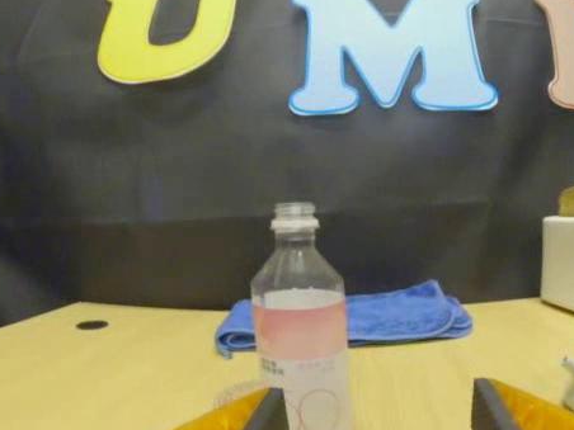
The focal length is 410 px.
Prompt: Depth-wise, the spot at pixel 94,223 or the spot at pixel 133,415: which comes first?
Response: Of the spot at pixel 133,415 and the spot at pixel 94,223, the one nearer the lens is the spot at pixel 133,415.

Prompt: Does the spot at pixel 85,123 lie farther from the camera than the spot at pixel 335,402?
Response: yep

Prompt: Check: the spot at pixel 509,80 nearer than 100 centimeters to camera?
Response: yep

